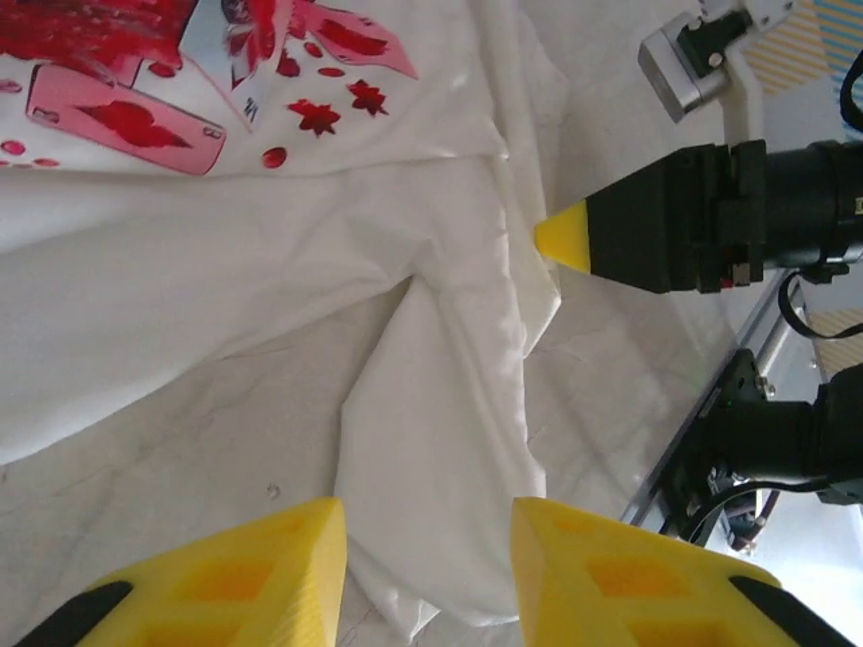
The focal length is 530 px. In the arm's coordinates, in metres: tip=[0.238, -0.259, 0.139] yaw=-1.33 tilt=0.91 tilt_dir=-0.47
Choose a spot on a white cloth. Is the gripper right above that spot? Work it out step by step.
White cloth: pixel (136, 279)
Where the gripper would land: (205, 478)
Offset right in the image ≈ -0.027 m
Offset up in the image ≈ 0.065 m
Image right, in the arm's axes = (cos(yaw), sin(yaw)) = (cos(-1.33), sin(-1.33)) = (0.238, -0.971)
Image up, in the arm's axes = (-sin(yaw), cos(yaw)) = (0.971, 0.238)
Move = offset right × image right + offset up × image up = -0.027 × (0.238, -0.971) + 0.065 × (0.971, 0.238) = (0.057, 0.042) m
Goal = tip + move = (0.238, -0.259) + (0.057, 0.042) = (0.295, -0.217) m
Length of the move = √(0.057² + 0.042²) = 0.071 m
Lined up (within 0.02 m)? 0.071 ≥ 0.02, so no
